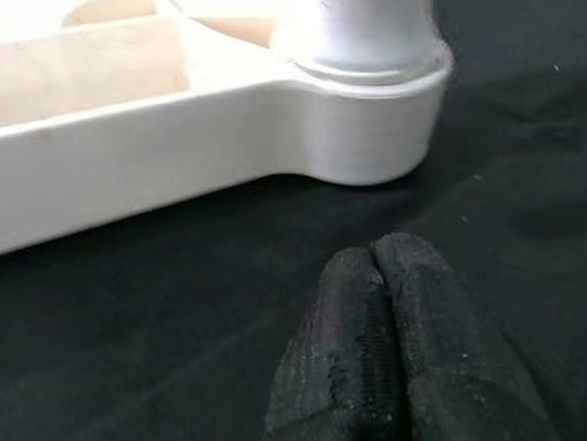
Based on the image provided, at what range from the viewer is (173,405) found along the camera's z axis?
11.8 cm

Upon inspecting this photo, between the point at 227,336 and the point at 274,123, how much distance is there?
0.07 m

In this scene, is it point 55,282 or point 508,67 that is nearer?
point 55,282

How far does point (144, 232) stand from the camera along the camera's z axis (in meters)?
0.15

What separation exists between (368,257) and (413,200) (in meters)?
0.10

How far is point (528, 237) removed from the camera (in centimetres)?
16.5

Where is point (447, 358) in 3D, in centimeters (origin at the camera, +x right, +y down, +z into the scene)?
(1.8, 1.6, 5.9)

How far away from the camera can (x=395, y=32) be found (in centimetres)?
14.4

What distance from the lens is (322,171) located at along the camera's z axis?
0.17 m

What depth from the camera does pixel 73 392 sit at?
0.12 meters

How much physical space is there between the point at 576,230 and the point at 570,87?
0.10m

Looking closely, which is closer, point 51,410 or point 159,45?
point 51,410

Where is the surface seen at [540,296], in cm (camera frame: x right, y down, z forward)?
(7.0, 2.2, 14.3)

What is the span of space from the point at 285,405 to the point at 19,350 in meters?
0.09

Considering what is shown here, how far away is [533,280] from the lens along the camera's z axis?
14.8cm

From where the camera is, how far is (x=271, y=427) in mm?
64

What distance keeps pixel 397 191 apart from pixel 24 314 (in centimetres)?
11.6

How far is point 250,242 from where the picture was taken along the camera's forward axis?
150 millimetres

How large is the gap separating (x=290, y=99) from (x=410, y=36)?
1.57 inches

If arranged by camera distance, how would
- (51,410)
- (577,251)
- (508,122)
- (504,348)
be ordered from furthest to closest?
(508,122) → (577,251) → (51,410) → (504,348)

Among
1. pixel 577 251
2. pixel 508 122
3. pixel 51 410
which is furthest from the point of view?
pixel 508 122

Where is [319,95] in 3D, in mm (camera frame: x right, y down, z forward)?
(8, -37, 153)

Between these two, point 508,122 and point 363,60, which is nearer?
point 363,60
